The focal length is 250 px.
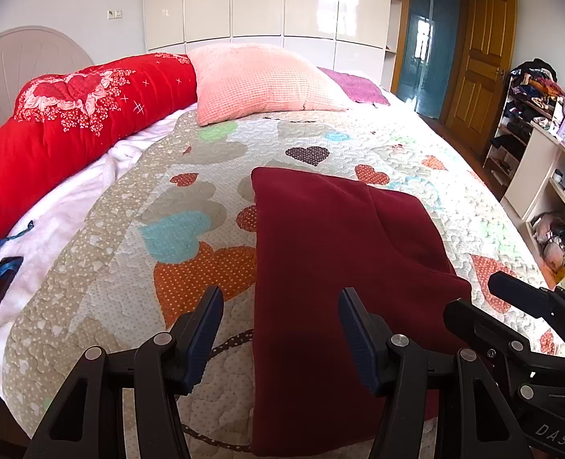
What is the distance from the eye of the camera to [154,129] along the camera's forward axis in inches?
21.78

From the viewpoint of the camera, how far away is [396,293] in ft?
0.529

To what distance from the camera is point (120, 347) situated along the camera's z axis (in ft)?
0.551

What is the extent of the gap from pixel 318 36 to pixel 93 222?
2.056 metres

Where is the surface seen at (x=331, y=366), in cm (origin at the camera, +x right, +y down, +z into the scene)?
(2.9, 7.9, 12.7)

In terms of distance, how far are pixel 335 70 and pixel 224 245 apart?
6.746ft

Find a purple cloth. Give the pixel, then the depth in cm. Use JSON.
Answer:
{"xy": [358, 87], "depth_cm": 76.3}

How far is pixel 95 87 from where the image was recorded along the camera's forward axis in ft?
1.234

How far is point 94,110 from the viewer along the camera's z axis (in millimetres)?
365

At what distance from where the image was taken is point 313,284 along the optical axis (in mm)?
166

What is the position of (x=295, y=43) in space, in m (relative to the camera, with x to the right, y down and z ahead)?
(0.111, -1.489, 1.580)

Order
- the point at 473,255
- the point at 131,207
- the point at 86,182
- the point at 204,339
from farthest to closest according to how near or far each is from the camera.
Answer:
the point at 86,182 → the point at 131,207 → the point at 473,255 → the point at 204,339

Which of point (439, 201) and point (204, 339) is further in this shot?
point (439, 201)

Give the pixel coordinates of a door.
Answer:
(479, 59)

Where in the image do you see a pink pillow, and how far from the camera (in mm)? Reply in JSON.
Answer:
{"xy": [258, 83], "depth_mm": 505}

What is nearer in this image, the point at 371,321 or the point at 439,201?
the point at 371,321

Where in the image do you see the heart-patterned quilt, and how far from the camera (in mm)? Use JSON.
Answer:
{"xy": [186, 196], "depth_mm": 332}

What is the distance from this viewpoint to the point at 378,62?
64.88 inches

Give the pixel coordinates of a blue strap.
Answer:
[5, 268]

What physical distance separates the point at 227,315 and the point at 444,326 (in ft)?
0.566

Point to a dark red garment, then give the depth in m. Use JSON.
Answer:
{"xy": [334, 276], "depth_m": 0.171}

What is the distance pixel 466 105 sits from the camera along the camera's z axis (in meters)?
1.965

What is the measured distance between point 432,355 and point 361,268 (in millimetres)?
112
